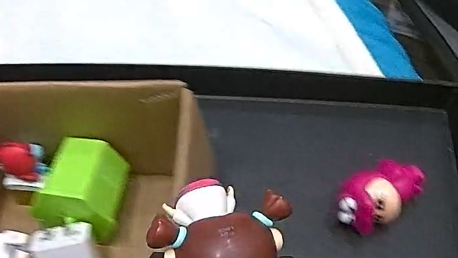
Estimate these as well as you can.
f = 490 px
Does the brown-haired figurine at 222,252 have to move farther from or closer to the camera to get to the pink figurine at 373,198? Format: JSON
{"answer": "farther"}
In comparison to the green block at 86,180, how is the brown-haired figurine at 222,252 placed relative to the camera: farther or closer? Format: JSON
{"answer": "closer"}
Toward which side of the frame must the green block at 86,180 be moved to get to the brown-haired figurine at 222,252? Say left or right. Format: JSON
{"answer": "right"}
Would the pink figurine at 373,198 be too wide for fingers opened to 0.8 inches? Format: JSON
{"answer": true}
Is the brown-haired figurine at 222,252 sitting left or right of the pink figurine at 373,198 in the photo? Format: JSON
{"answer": "left"}
